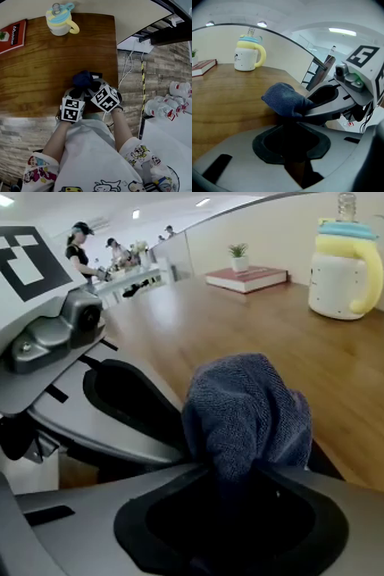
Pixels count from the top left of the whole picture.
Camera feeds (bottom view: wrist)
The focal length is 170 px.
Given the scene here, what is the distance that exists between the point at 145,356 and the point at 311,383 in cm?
25.2

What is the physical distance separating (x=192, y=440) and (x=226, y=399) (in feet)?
0.12

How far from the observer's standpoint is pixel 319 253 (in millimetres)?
185

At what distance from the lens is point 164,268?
124.8 cm

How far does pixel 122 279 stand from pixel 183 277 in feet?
2.01

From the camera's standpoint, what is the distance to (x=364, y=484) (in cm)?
7.4

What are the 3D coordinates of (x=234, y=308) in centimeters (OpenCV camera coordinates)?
(8.7, -16.5, 34.4)

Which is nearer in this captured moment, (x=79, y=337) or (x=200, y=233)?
(x=79, y=337)

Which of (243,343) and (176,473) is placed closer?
(176,473)

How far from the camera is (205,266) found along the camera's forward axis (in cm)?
92.5

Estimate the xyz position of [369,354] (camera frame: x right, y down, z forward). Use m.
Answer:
(0.229, -0.038, 0.146)

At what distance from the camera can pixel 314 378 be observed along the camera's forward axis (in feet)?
0.51

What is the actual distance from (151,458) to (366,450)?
0.16 meters

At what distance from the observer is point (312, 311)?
25.6 cm

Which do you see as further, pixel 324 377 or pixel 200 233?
pixel 200 233

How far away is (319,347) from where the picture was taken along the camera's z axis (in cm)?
18.5

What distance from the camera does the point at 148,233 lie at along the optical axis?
3.47 metres

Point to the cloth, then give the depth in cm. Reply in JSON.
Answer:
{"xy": [242, 413], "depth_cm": 9.8}
